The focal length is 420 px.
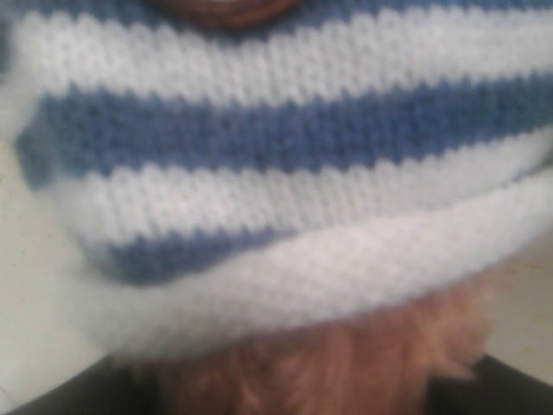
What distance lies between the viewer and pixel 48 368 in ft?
1.244

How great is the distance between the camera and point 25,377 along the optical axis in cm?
40.3

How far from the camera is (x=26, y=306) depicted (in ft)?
1.202
